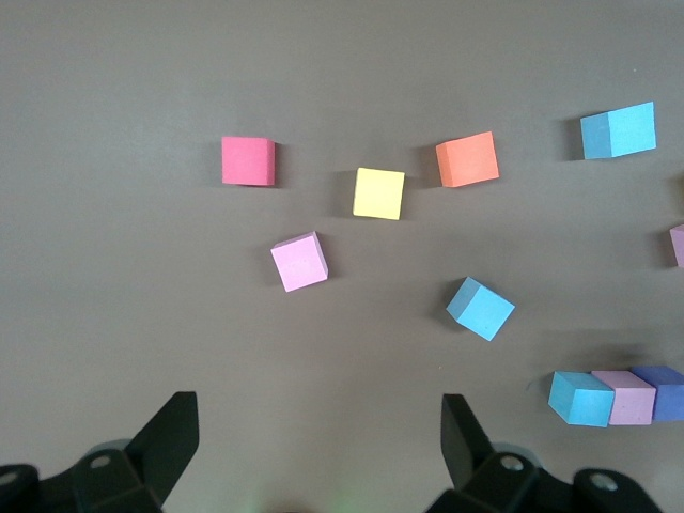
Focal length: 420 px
Find the depth of the surface at column 540, row 358.
A) 26 inches
B) 44 inches

A

What is the direct line distance between the surface at column 540, row 358 and the surface at column 299, row 370?
A) 15 inches
B) 10 inches

A

How much is the distance from the surface at column 136, row 140 to the surface at column 526, row 412?
A) 29 inches
B) 42 inches
C) 20 inches

A

depth of the surface at column 299, row 370
A) 37 inches
B) 26 inches

B

Please report the distance between the lens and the surface at column 526, row 412.
A) 27 inches
B) 15 inches

A

Guess how far the surface at column 376, row 170 is from the lens.
A) 7 inches
B) 36 inches
C) 13 inches
D) 21 inches

D

How much distance separates the camera from the surface at column 172, row 438?
A) 5 inches
B) 3 inches

A

What depth would a depth sensor at the camera report for the surface at column 136, row 140?
A) 35 inches
B) 84 inches
C) 23 inches
D) 54 inches

C

